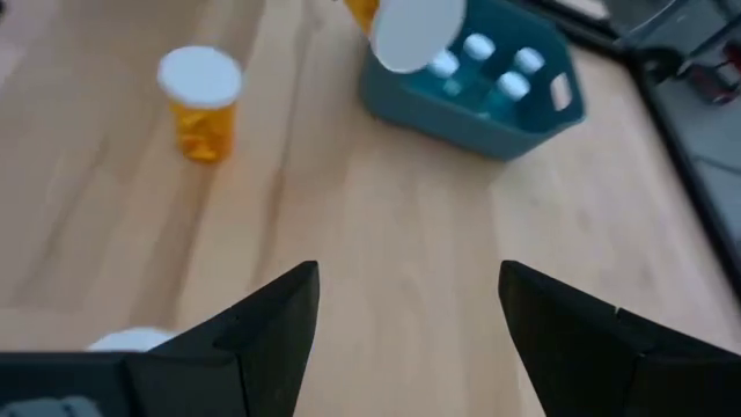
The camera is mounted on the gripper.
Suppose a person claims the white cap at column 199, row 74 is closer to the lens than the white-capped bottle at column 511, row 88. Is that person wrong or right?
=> right
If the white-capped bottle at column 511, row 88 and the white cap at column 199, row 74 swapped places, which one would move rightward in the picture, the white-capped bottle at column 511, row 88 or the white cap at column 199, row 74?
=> the white cap
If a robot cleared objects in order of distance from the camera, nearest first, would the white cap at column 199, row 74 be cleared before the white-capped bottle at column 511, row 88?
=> yes
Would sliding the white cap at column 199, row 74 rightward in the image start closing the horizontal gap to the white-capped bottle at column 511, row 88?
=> yes
